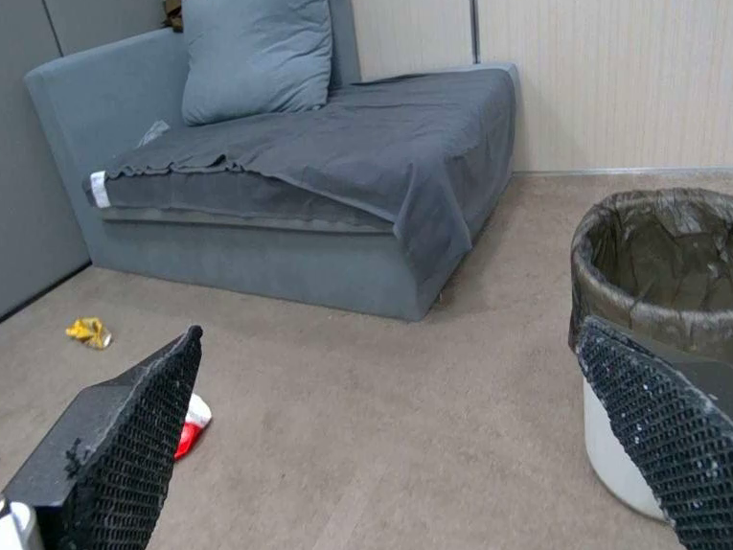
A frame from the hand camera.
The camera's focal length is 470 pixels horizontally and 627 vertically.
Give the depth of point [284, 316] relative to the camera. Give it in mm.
1154 millimetres.
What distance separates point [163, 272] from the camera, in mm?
1473 millimetres.
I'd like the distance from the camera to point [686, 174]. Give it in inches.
52.6 inches.
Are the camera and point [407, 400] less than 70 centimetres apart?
No.
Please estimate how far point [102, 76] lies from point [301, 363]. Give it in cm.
117.1 centimetres.
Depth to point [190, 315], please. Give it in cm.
125.8 centimetres.
